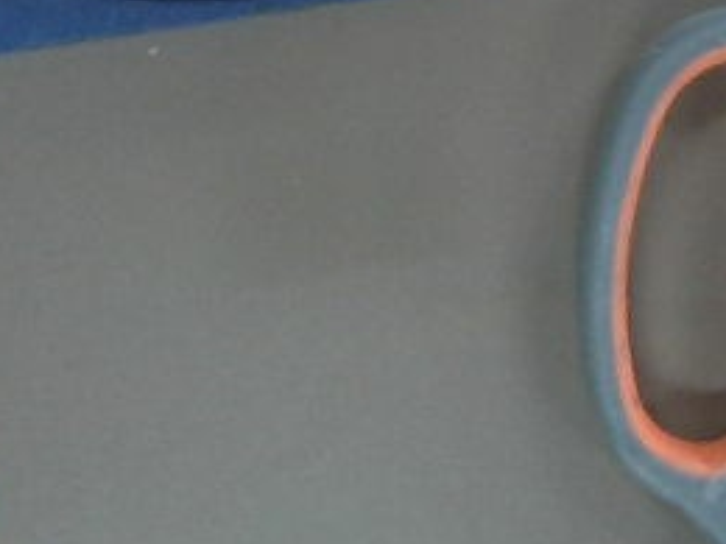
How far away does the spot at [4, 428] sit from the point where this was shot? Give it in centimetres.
20.4 cm
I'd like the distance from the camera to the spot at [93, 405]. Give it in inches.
8.0 in
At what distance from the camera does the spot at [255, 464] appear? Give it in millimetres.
204 mm
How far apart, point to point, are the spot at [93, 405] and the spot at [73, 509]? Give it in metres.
0.017 m
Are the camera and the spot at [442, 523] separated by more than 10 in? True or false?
False
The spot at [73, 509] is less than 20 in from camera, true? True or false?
True
